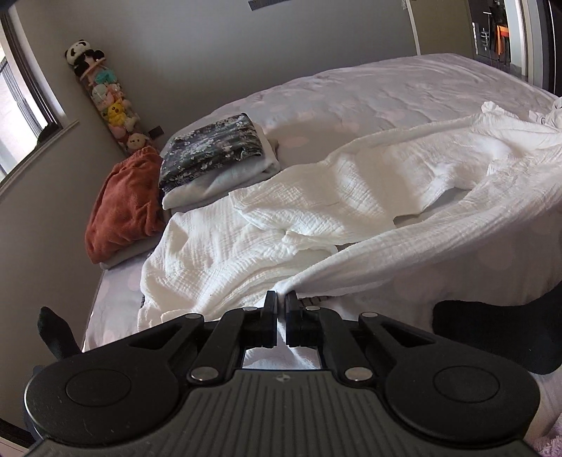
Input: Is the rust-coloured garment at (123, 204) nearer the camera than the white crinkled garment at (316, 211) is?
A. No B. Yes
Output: A.
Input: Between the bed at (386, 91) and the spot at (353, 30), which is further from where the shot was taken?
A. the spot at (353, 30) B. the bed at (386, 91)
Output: A.
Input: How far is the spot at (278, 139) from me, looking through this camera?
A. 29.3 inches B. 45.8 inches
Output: A.
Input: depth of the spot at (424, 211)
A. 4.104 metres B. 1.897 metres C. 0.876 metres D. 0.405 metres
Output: D.
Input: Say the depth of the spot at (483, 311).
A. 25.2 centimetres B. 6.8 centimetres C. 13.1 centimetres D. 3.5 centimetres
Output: A.
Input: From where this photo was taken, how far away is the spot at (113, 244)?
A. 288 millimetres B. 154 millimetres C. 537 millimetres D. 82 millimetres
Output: C.
